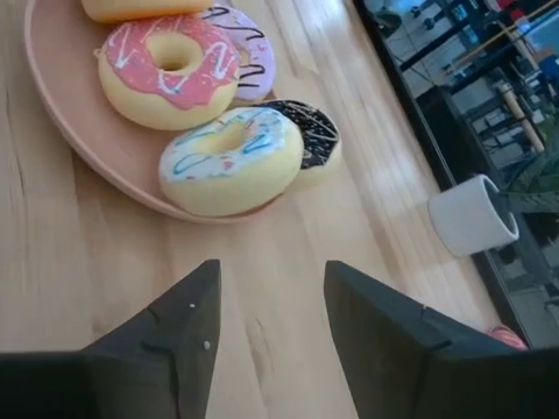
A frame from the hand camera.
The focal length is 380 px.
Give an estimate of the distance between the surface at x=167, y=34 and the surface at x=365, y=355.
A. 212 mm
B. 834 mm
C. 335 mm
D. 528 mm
A
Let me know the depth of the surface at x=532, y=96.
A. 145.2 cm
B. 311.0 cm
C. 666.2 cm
B
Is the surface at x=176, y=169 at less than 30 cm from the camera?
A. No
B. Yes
B
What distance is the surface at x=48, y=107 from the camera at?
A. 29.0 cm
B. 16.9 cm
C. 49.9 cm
B
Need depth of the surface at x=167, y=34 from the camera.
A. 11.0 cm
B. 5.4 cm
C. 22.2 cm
C
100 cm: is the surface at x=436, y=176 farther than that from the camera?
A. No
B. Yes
A
